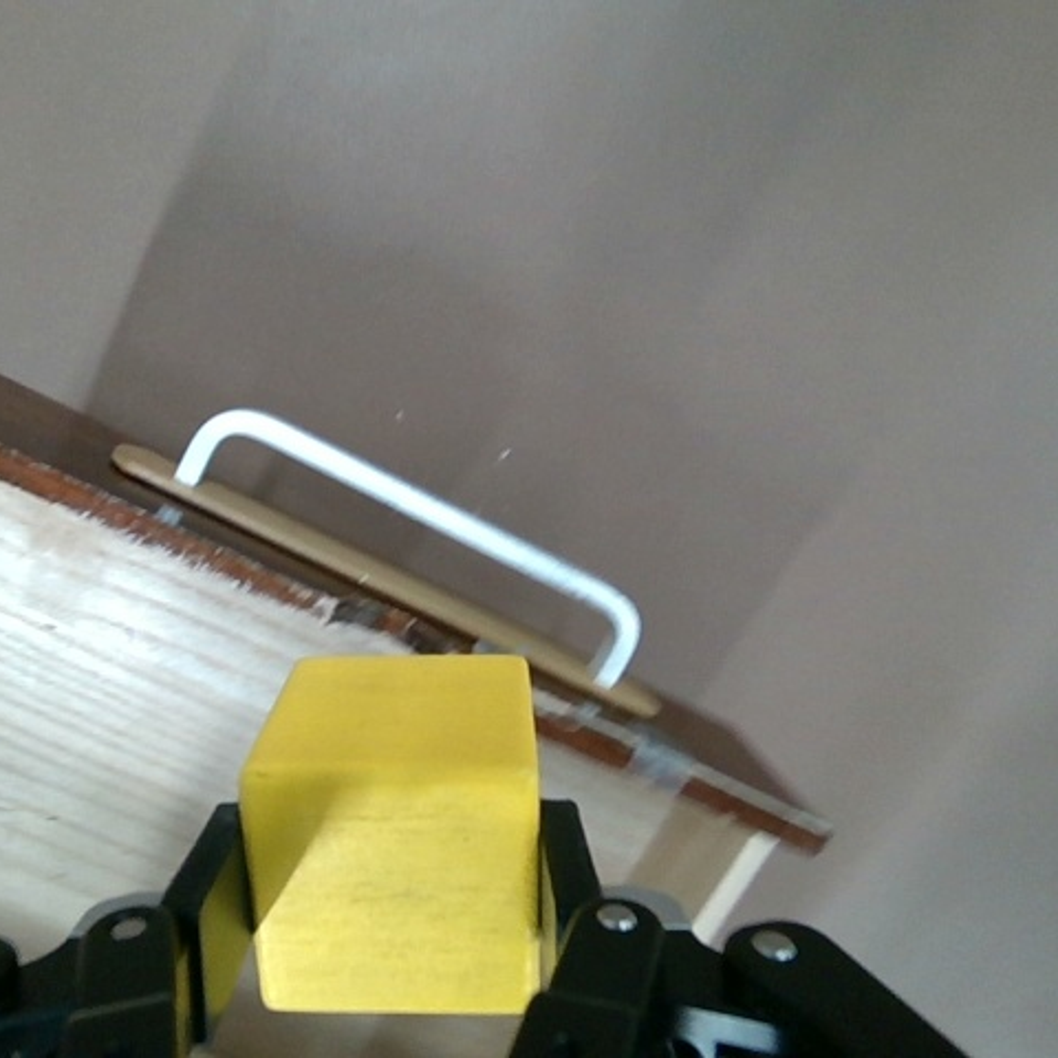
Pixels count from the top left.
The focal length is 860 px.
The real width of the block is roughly 0.049 m.
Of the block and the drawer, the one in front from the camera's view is the block.
